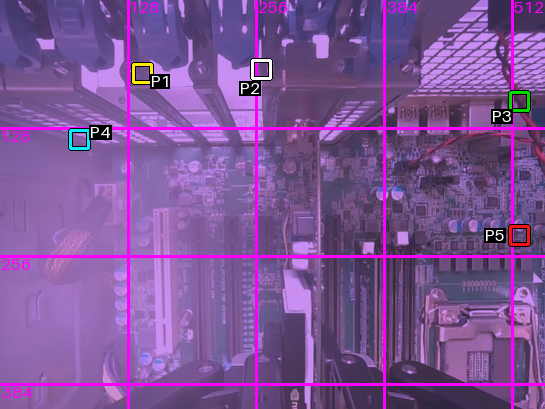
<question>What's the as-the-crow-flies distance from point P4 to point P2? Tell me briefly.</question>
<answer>~12.3 centimeters</answer>
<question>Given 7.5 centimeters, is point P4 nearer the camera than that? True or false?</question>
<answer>False</answer>
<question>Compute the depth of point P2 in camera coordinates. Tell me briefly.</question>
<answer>9.8 centimeters from the camera.</answer>
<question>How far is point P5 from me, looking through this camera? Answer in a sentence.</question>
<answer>That's 21.2 centimeters.</answer>
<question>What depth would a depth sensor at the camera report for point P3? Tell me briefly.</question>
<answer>Around 9.8 centimeters.</answer>
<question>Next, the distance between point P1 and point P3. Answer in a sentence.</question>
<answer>They're about 11.2 centimeters apart.</answer>
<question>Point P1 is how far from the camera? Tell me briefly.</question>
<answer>9.9 centimeters or so.</answer>
